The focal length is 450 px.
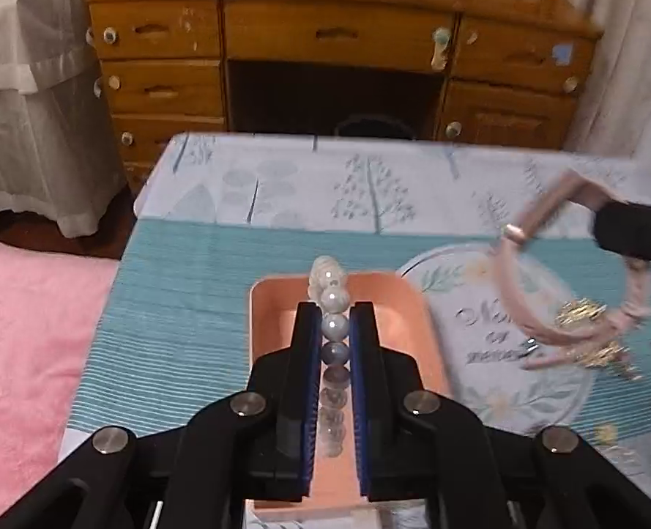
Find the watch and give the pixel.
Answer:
(523, 274)

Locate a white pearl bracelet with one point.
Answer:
(332,300)

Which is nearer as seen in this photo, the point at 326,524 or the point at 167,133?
the point at 326,524

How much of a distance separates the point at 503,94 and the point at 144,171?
0.96 m

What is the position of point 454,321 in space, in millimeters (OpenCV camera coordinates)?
(113, 52, 386)

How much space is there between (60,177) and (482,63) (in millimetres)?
1113

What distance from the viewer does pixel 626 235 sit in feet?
0.45

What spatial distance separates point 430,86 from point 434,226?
0.61 meters

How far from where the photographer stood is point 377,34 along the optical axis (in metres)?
0.84

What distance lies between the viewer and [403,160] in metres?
0.53

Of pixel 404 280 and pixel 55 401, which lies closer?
pixel 404 280

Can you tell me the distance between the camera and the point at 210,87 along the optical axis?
970mm

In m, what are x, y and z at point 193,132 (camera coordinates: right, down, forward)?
(-0.333, -0.322, 1.057)

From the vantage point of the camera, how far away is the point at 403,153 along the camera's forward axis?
0.54 metres

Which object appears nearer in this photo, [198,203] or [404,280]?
[404,280]

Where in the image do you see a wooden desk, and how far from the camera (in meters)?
(341,39), 0.858 meters

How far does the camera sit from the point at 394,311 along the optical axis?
0.39 metres

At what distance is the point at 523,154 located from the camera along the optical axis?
1.803 ft

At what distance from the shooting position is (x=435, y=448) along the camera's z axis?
0.07 metres

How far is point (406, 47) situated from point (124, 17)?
640mm

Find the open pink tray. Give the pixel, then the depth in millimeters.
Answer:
(406, 318), 371 millimeters
